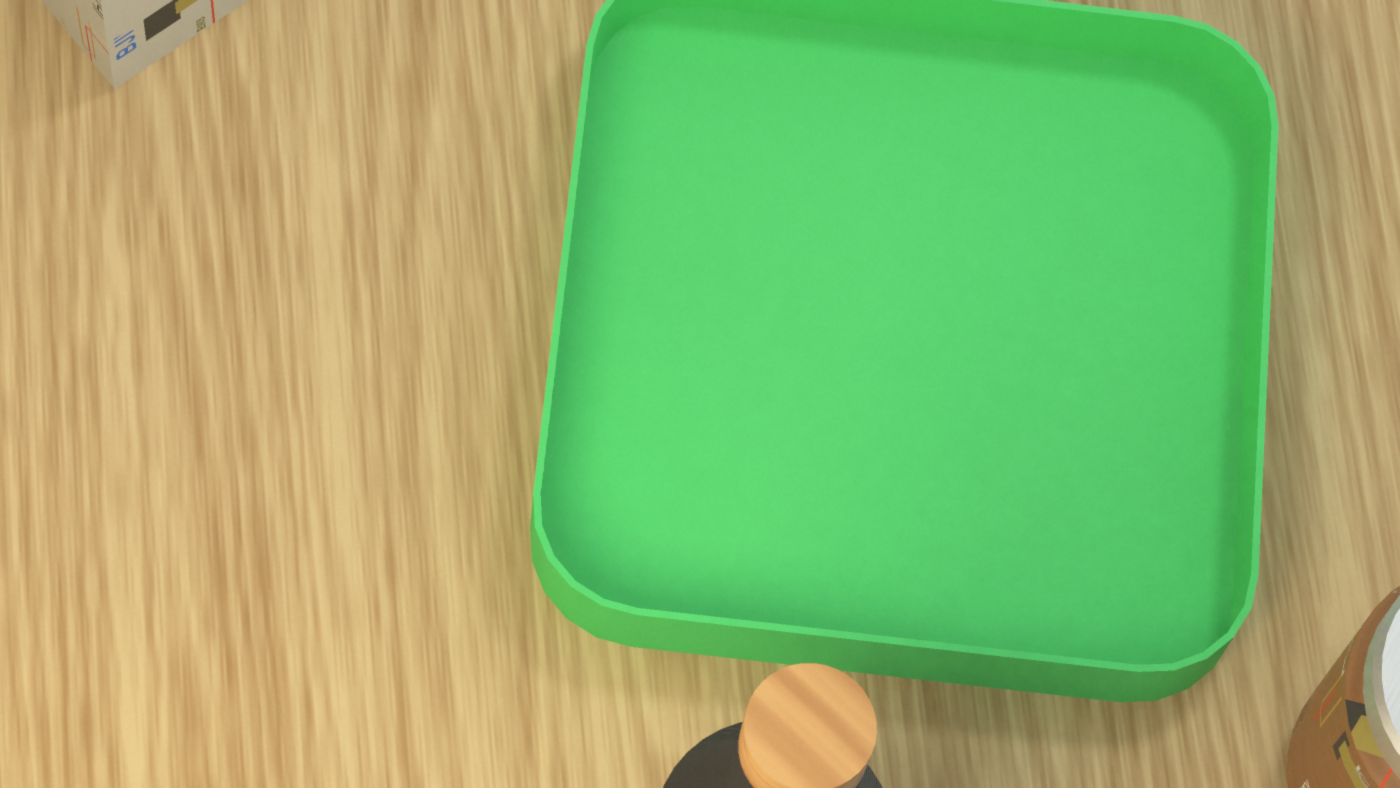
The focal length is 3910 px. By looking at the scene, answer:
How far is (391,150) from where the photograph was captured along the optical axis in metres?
1.180

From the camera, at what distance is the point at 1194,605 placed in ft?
3.745

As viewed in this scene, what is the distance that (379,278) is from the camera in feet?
3.820

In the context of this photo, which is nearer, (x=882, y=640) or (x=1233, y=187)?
(x=882, y=640)

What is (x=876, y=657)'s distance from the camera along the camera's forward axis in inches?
43.91

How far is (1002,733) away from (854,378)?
11.5cm

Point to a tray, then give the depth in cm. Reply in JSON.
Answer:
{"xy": [913, 341], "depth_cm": 116.6}

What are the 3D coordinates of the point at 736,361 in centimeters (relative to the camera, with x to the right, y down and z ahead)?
(1.1, -1.0, 115.9)

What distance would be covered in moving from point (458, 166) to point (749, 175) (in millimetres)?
88

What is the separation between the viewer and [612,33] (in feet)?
3.915

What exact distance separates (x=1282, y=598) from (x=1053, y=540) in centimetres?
6.9

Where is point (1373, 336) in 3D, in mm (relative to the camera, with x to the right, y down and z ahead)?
(203, -17, 1180)

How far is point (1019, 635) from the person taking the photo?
1.134 metres

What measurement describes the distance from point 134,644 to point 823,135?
0.259 metres

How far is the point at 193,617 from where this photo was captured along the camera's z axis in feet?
3.680

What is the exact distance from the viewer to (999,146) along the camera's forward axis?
1192 mm
